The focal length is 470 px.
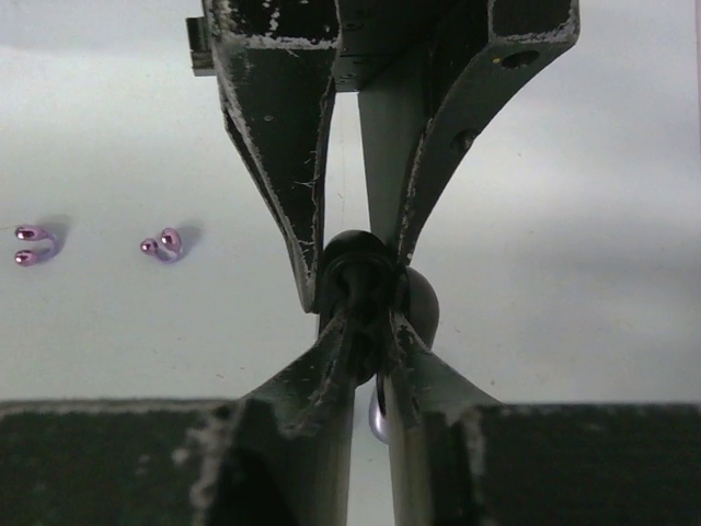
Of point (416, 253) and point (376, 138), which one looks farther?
point (416, 253)

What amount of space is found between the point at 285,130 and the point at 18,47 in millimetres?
377

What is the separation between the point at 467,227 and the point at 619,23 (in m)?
0.298

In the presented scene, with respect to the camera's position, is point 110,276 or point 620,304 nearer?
point 110,276

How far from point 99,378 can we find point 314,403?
13.33 inches

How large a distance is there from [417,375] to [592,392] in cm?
42.2

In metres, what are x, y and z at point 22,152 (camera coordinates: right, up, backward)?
(-0.246, 0.083, -0.362)

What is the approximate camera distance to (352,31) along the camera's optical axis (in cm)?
11.5

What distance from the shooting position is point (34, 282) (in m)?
0.354

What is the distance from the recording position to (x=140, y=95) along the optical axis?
38.3 cm

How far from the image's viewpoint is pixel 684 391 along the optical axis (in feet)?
1.505

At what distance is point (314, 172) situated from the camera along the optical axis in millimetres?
127

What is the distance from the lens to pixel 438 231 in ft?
1.386

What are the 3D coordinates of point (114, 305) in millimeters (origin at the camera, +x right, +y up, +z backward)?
(-178, -32, -363)

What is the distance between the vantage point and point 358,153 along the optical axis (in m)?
0.414

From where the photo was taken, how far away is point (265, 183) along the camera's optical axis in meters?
0.130

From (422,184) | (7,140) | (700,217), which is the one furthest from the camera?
(700,217)
